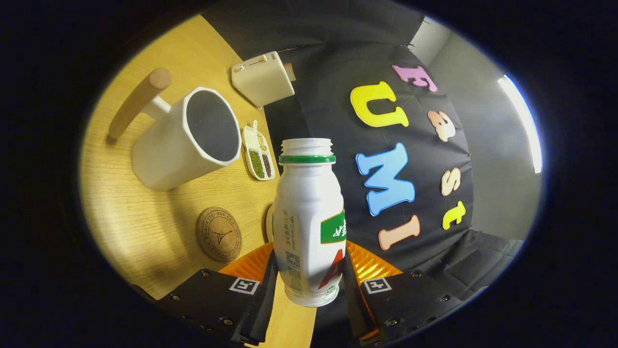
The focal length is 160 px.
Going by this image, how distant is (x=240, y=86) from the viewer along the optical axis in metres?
0.38

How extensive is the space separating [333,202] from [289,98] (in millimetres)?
874

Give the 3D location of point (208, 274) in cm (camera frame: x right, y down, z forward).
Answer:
(-6.2, 6.5, 6.2)

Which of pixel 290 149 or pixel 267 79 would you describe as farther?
pixel 267 79

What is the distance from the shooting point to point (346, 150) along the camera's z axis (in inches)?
29.54

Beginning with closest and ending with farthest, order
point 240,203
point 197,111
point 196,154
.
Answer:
point 196,154 → point 197,111 → point 240,203

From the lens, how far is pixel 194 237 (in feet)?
0.47

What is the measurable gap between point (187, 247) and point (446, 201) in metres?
1.13

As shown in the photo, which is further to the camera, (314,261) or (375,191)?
(375,191)

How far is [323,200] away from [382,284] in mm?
68

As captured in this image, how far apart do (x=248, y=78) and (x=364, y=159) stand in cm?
64.1

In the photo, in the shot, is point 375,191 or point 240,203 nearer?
point 240,203

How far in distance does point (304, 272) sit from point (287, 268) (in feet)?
0.05

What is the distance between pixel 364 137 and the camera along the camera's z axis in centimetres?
74.4

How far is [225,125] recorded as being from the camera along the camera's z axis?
14.0 centimetres

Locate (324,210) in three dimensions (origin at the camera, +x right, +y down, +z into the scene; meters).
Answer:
(0.007, 0.021, 0.092)

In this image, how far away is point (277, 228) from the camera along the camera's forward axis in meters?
0.10

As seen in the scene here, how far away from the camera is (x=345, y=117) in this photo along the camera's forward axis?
2.460 feet

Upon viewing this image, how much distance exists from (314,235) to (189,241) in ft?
0.53

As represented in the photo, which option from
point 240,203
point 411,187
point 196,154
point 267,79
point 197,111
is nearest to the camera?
point 196,154

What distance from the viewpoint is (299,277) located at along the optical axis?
99 mm

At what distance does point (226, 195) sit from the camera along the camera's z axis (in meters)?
0.26

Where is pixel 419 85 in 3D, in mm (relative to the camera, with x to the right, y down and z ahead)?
(745, -755, 707)
